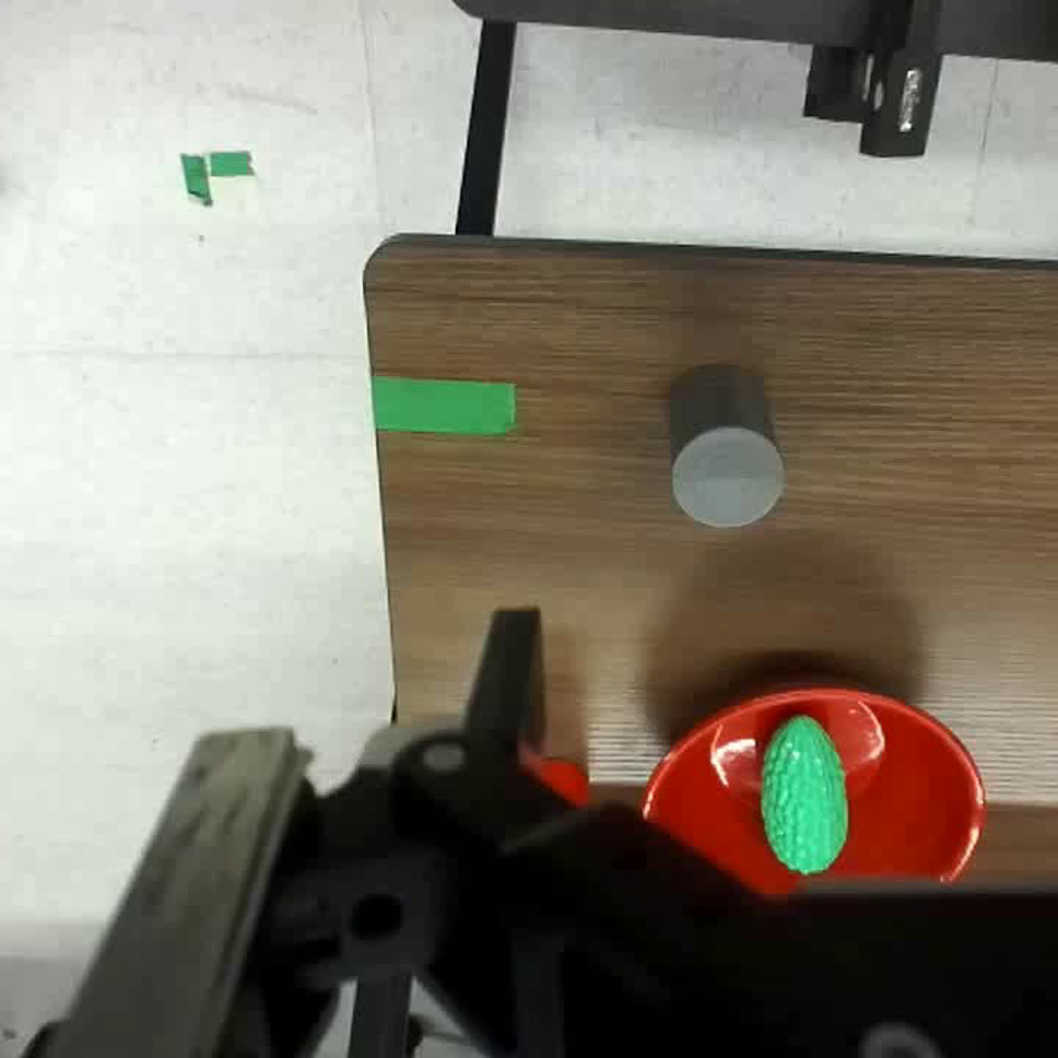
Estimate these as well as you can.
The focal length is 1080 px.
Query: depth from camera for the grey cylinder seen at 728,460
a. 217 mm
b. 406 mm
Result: b
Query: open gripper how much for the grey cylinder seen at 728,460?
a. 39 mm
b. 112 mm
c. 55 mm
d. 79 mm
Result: a
